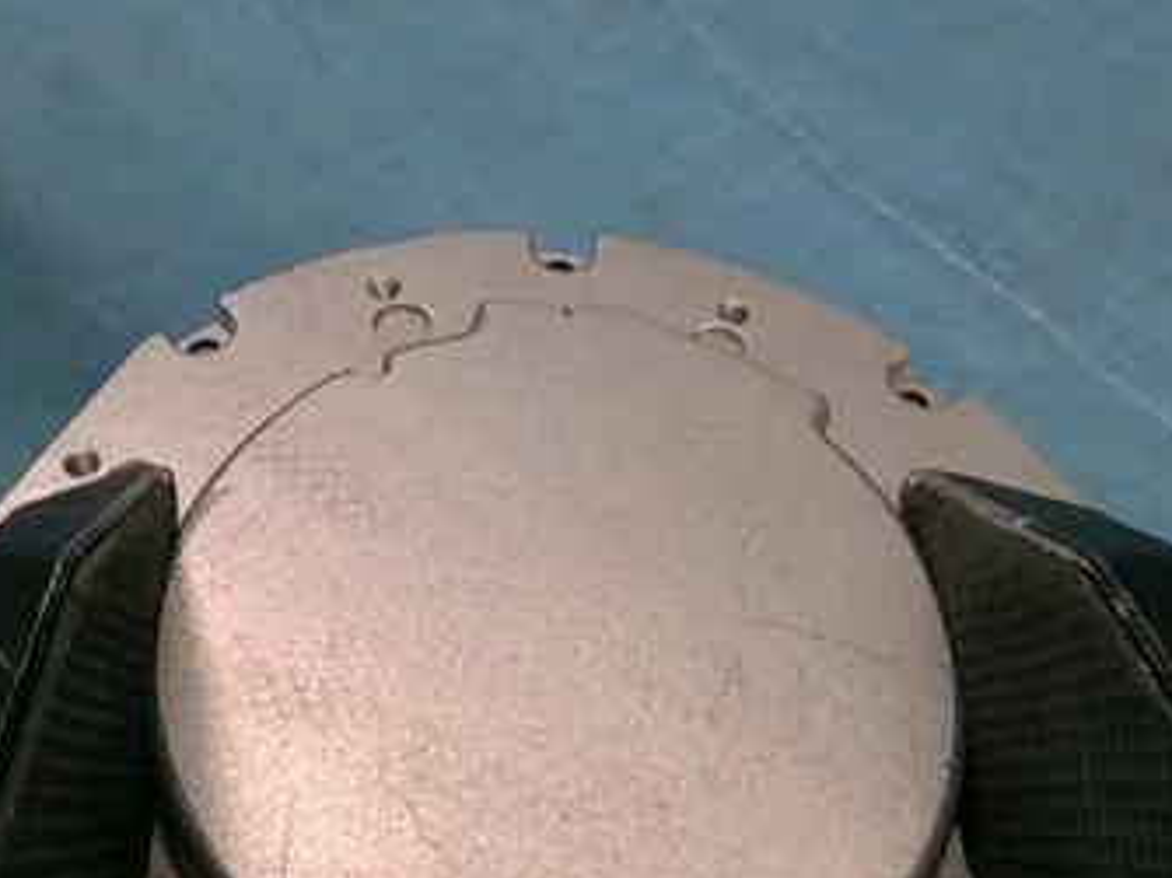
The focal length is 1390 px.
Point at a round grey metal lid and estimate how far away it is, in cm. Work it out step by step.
Location: (558, 711)
Edge pixels: (172, 765), (942, 637)
Size in pixels = √((942 - 172)² + (765 - 637)²) = 781 px
Actual size ≈ 5.2 cm
Depth = focal length × actual size / size in pixels = 1390 × 5.2 / 781 = 9.3 cm
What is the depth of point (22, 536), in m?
0.09
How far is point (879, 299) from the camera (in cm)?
17.9
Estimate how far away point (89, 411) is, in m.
0.11
